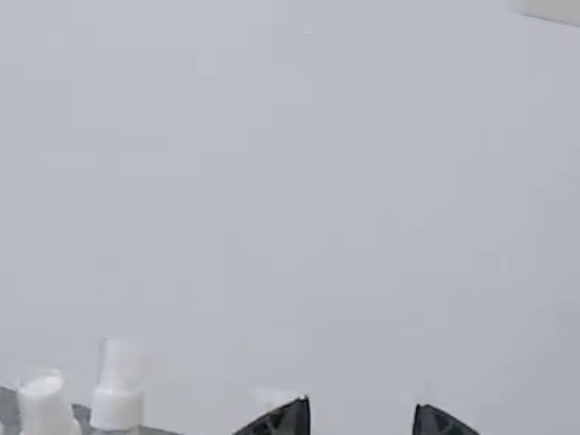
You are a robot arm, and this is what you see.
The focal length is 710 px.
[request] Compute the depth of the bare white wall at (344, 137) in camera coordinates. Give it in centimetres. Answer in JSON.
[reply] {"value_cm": 48.5}
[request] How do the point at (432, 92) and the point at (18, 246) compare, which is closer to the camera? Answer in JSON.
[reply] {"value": "point at (432, 92)"}
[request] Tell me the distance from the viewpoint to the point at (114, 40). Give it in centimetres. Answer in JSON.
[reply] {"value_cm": 52.3}
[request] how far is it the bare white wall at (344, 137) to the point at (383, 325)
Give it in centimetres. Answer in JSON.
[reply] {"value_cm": 13.2}
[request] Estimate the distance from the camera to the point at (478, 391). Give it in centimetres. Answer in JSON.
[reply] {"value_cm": 47.2}
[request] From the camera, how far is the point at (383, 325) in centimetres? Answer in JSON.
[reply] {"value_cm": 48.9}
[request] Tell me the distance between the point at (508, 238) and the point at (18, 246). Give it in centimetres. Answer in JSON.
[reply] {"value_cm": 36.9}
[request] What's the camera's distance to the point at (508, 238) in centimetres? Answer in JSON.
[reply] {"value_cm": 45.7}
